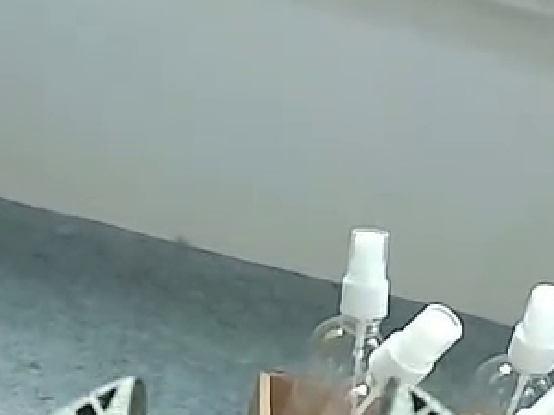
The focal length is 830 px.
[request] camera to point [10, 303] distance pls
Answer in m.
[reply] 0.515m
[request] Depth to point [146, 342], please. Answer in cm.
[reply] 51.8cm
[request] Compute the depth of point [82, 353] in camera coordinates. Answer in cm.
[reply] 49.0cm
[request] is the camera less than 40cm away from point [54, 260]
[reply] No
